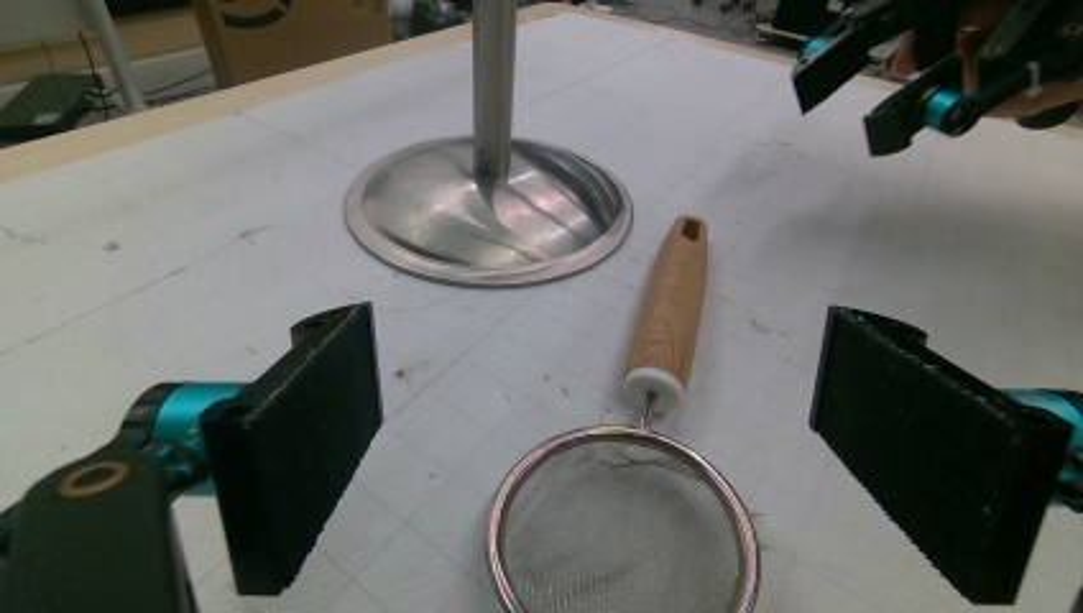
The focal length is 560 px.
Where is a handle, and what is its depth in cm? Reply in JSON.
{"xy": [667, 325], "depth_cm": 19.7}
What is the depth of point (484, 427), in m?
0.180
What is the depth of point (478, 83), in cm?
25.3
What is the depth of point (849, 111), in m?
0.447
